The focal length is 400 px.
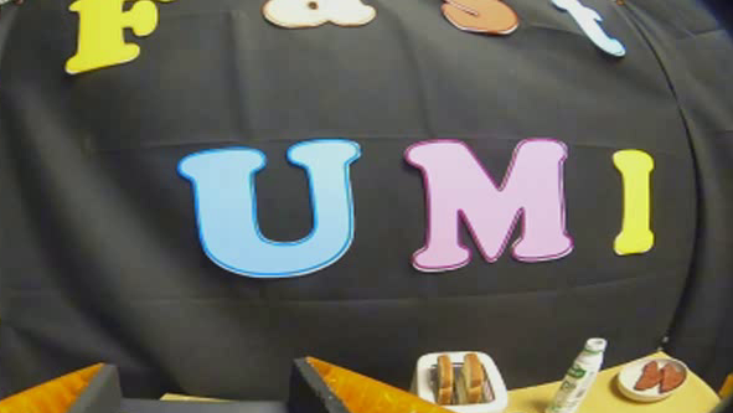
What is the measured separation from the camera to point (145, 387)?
27.52 inches

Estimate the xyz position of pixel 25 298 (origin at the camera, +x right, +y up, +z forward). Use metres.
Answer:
(-0.741, -0.241, 0.613)

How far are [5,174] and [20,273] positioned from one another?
0.911ft

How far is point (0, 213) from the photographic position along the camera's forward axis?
1.967 ft

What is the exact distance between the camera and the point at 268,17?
2.466 feet

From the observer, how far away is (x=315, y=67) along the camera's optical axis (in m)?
0.767

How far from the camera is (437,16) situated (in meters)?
0.818

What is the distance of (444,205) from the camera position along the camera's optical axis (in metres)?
0.795

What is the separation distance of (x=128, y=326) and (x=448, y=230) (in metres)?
0.699

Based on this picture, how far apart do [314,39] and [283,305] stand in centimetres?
62.7

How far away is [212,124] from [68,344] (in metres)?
0.651

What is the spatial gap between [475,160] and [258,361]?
64.7 centimetres

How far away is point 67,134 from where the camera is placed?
2.137 feet

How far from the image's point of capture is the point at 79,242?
0.638 m

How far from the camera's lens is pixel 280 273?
738 mm

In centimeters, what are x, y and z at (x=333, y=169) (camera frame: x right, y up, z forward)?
(-6.3, 8.1, 76.1)

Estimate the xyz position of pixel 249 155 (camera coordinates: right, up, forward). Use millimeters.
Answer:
(-222, 113, 735)

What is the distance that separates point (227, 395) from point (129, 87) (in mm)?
787
